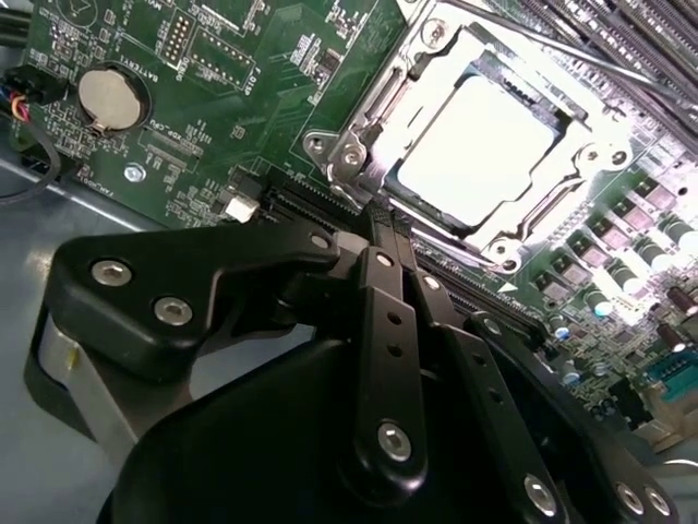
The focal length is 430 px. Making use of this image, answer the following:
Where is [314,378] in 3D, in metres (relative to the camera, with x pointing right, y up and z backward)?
(-0.006, -0.021, -0.077)

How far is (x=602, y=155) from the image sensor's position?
0.148 m

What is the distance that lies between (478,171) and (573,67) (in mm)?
43

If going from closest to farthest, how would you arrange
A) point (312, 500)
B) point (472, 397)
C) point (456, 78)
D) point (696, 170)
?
1. point (312, 500)
2. point (472, 397)
3. point (456, 78)
4. point (696, 170)

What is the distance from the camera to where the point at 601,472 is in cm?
7.9

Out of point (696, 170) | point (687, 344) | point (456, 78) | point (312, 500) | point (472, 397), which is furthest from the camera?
point (687, 344)

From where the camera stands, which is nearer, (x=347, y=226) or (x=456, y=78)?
(x=456, y=78)

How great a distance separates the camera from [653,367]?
212 mm

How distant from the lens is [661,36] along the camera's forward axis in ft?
0.432

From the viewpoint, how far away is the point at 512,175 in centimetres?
15.3

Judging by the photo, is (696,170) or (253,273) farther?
(696,170)

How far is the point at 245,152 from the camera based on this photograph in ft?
0.516

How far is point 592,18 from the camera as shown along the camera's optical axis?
129mm

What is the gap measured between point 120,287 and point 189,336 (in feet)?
0.047

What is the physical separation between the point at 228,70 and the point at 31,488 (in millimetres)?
261

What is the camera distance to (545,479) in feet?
0.224

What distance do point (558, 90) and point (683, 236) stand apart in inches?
3.09

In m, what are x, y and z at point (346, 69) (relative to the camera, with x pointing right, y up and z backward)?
(0.000, 0.062, -0.141)

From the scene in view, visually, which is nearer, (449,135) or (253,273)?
(253,273)

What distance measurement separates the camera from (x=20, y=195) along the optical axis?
0.137 meters

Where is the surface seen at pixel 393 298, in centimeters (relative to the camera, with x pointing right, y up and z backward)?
(1.1, -0.9, -10.0)

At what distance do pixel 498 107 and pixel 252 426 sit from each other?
0.403 feet

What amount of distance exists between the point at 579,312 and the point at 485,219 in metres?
0.074
